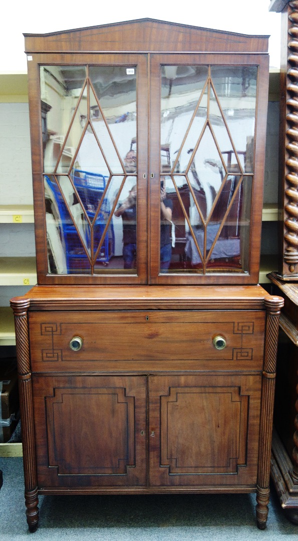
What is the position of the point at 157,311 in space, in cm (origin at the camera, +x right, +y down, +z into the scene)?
(3, 14, 135)

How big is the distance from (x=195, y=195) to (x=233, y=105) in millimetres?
344

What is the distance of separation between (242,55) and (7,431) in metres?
1.82

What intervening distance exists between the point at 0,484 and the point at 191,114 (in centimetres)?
167

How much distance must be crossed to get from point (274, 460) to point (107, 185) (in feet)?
4.22

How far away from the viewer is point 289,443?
5.08ft

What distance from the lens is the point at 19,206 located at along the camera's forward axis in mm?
1912

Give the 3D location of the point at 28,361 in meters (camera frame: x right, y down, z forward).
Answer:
(-0.42, 0.32, 1.37)

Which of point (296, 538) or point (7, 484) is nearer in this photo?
point (296, 538)

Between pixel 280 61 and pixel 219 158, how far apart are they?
58 centimetres

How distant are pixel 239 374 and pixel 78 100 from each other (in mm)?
1131

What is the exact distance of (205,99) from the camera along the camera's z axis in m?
1.40

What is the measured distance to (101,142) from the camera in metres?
1.43

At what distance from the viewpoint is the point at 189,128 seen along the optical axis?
1.42 m

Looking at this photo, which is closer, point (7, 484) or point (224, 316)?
point (224, 316)

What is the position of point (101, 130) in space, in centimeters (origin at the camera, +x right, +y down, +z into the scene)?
(-17, -51, 142)

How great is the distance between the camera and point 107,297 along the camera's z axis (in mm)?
1347

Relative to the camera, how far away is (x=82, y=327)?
137 cm

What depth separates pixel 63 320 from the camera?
4.47ft

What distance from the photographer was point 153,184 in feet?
4.72
